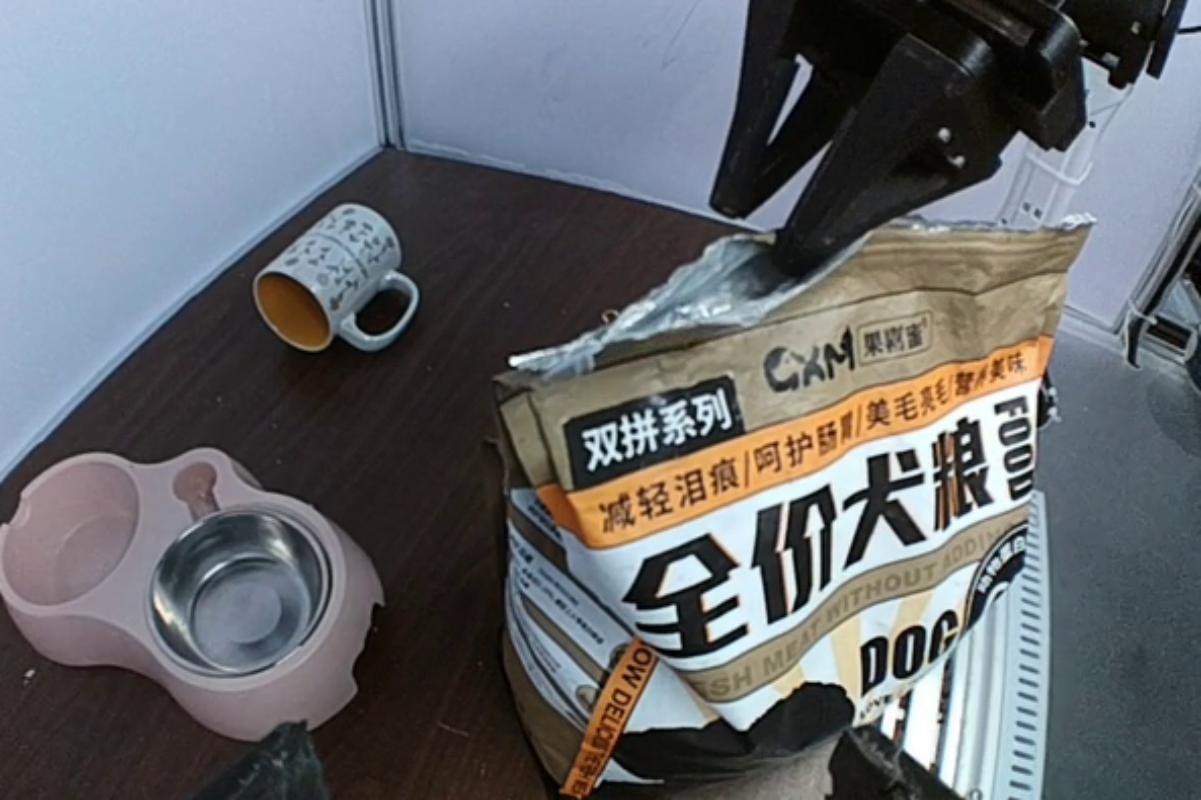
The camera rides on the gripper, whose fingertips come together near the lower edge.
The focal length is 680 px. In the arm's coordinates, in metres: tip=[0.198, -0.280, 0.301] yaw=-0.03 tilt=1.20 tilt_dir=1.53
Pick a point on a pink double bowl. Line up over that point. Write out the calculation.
Pink double bowl: at (191, 578)
Going straight down, the gripper lands: below the picture
Error right in the picture ≈ -0.245 m
Error up in the picture ≈ 0.168 m
Picture right, in the arm's axes = (cos(yaw), sin(yaw)) = (cos(-0.03), sin(-0.03)) = (1.000, -0.030)
Picture up, in the arm's axes = (-sin(yaw), cos(yaw)) = (0.030, 1.000)
Move = error right × picture right + error up × picture up = -0.245 × (1.000, -0.030) + 0.168 × (0.030, 1.000) = (-0.240, 0.175) m
New position = tip + move = (0.198, -0.280) + (-0.240, 0.175) = (-0.042, -0.105) m
Distance to move = √((-0.240)² + 0.175²) = 0.297 m
Already lined up (within 0.02 m)? 0.297 ≥ 0.02, so no
